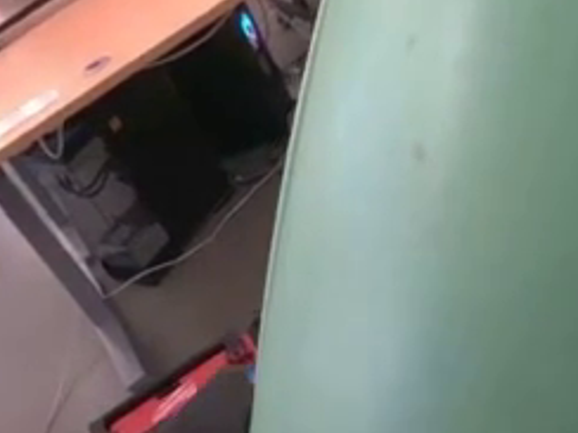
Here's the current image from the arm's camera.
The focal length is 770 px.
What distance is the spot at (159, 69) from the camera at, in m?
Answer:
about 2.316 meters
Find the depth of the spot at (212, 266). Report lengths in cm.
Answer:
about 233.6 centimeters
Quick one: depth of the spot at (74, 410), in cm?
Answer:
about 209.0 centimeters
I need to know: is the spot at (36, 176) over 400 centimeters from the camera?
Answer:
no
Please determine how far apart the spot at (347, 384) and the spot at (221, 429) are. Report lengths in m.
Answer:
about 0.025 meters
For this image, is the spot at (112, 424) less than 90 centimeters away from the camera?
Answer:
no
